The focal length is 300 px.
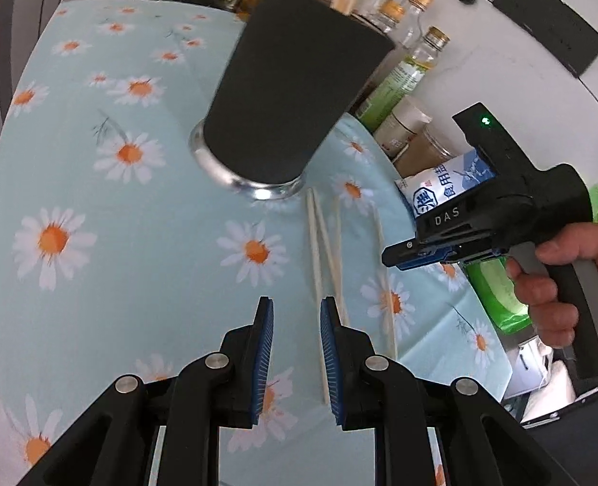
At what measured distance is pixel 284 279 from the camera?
0.717ft

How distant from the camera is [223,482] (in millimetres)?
121

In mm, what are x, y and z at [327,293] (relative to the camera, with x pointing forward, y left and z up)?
(230, -22, -40)

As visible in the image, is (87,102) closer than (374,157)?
Yes

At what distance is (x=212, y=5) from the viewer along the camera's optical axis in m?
0.56

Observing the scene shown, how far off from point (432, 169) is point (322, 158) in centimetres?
14.8

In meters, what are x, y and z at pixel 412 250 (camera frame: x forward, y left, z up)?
(0.234, -0.094, -0.007)

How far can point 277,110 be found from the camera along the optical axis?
190mm

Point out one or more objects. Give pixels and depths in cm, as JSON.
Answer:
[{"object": "black utensil cup", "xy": [292, 95], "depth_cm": 18.0}, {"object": "daisy tablecloth", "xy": [105, 248], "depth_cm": 16.1}]

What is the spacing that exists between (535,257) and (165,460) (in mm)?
217

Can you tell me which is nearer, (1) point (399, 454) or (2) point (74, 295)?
(1) point (399, 454)

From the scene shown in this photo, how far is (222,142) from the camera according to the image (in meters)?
0.22

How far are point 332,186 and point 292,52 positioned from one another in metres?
0.17

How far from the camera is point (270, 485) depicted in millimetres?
131

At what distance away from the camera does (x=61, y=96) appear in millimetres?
195

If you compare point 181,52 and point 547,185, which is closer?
point 547,185

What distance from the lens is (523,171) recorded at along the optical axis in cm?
14.4

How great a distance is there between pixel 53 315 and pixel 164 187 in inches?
4.97
